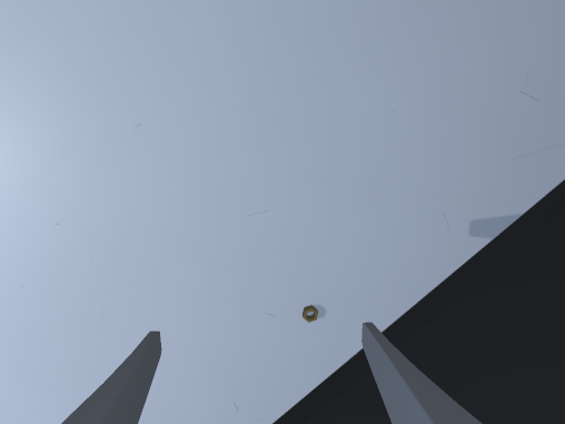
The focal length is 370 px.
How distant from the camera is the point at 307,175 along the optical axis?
233mm

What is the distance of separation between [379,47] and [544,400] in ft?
0.816

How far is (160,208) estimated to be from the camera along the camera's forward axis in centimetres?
23.4

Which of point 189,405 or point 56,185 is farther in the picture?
point 189,405

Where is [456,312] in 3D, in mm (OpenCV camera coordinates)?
(165, 95, 347)

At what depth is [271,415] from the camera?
0.917 ft

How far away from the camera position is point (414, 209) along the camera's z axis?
0.243 m

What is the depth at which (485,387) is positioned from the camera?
27.4 cm

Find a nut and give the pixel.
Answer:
[310, 317]

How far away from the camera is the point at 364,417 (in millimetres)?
336

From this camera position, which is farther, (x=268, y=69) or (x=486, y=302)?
(x=486, y=302)

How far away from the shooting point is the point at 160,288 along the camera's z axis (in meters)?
0.248

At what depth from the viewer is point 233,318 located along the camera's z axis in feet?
0.842

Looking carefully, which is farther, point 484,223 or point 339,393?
point 339,393

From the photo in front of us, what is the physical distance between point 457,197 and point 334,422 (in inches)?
9.96

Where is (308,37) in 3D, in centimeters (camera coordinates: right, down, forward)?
(1.5, -10.1, 21.3)

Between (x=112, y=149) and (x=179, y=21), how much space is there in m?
0.084

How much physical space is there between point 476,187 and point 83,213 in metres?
0.254
